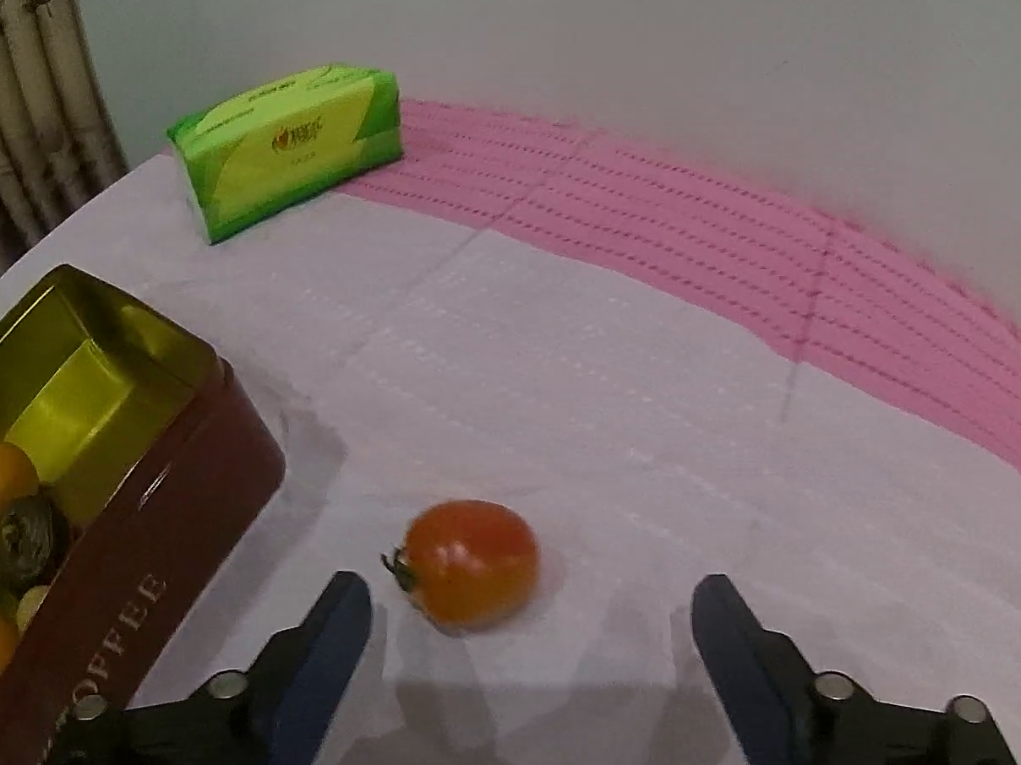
- Measure the width of the small red tomato seen at <468, 561> from the image.
A: 2 centimetres
B: 3 centimetres
- B
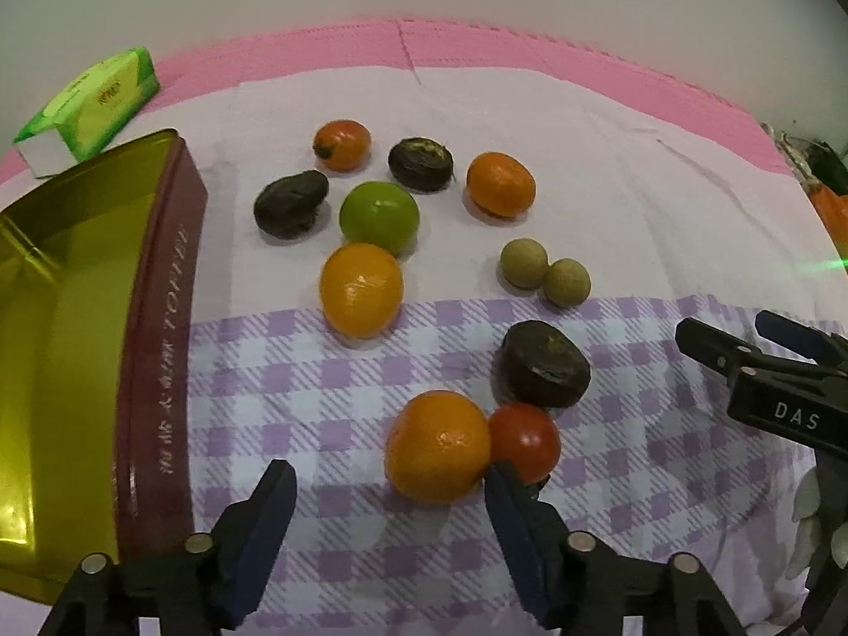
- Measure the width of the orange seen at <437, 452> from the image.
A: 4 centimetres
B: 2 centimetres
- A
